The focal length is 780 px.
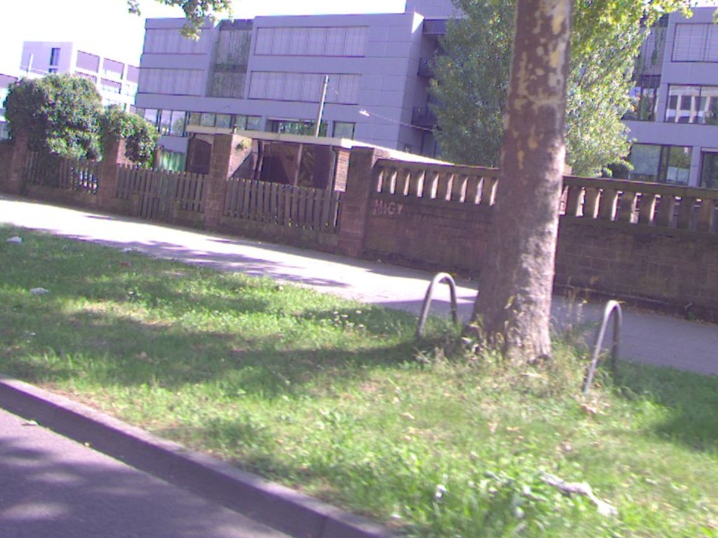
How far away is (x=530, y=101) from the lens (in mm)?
6431

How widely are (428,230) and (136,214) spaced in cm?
991

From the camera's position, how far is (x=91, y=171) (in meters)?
24.8

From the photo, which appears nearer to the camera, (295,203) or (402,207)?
(402,207)

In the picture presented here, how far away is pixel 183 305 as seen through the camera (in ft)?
28.3

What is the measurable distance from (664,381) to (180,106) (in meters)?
71.4

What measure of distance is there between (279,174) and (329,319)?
13479 mm

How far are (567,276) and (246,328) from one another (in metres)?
9.28

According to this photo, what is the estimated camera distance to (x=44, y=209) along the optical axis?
887 inches

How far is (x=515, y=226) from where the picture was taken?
6544 millimetres

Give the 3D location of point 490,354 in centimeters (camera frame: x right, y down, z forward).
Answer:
(116, 72, 673)

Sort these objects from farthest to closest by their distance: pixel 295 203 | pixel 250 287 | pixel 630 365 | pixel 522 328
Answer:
1. pixel 295 203
2. pixel 250 287
3. pixel 630 365
4. pixel 522 328

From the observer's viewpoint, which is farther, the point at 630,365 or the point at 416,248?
the point at 416,248

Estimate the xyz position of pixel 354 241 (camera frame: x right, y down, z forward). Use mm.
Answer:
(-69, -643, 18461)

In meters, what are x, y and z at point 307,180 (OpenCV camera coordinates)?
(-1.32, -2.29, 21.04)

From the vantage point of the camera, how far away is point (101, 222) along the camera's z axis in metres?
20.1

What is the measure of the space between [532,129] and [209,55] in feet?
229

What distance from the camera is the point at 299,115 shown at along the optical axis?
65738 mm

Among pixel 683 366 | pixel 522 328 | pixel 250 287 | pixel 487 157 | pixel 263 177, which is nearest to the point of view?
pixel 522 328

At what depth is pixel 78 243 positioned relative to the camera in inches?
568

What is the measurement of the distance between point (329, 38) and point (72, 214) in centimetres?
4584

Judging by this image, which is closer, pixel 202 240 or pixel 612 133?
pixel 202 240

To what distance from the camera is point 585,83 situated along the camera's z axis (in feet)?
102
